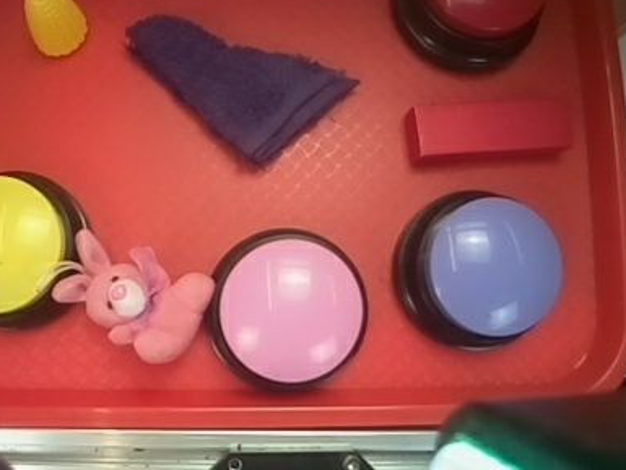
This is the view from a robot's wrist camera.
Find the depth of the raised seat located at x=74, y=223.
I'd need a view that shows the raised seat, and this one doesn't.
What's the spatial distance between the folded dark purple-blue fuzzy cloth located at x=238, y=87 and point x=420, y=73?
10.9 cm
